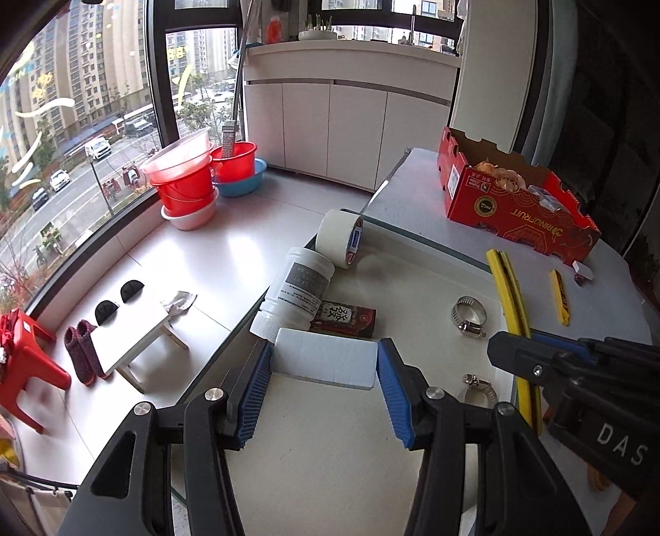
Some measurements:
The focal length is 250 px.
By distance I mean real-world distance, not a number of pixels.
how far away is the spot at pixel (517, 329) from the spot at pixel (275, 371)
A rough figure will do. Don't use digits. -> Twelve centimetres
depth of the spot at pixel (137, 377)
A rough figure will do. Don't use digits. -> Sixty-five centimetres
In three-dimensional space, how far apart are the spot at pixel (493, 338) and the spot at pixel (385, 348)? A rough figure will do. Don't use digits. -> Six centimetres
Distance of the spot at pixel (385, 348) from the lens? A rough figure will do. Don't use digits. -> Eleven centimetres
